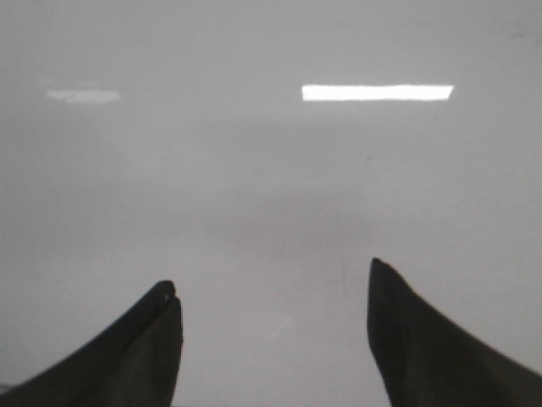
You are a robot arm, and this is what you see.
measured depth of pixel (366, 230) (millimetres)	326
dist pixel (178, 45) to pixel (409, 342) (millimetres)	292
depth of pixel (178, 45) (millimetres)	321
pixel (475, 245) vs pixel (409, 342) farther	pixel (475, 245)
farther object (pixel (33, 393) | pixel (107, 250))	pixel (107, 250)
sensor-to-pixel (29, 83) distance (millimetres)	350
